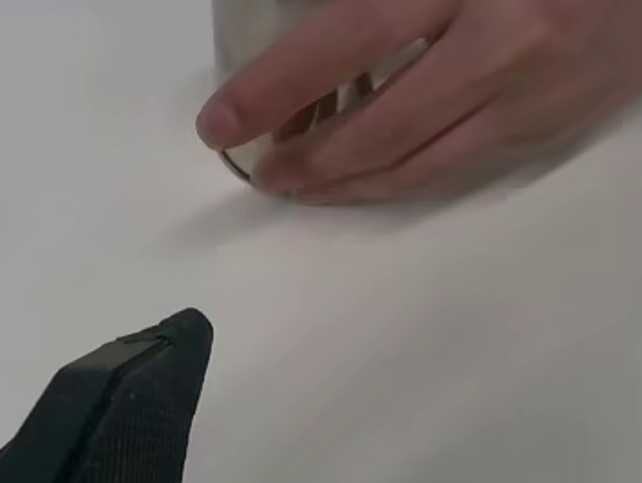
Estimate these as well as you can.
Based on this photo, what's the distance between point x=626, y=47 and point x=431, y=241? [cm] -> ~8.5 cm
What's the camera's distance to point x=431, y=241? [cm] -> It's about 23.7 cm away.
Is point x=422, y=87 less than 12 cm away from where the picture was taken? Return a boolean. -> false
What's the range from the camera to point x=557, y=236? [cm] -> That's 23.8 cm.
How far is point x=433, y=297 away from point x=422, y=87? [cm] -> About 6.6 cm.
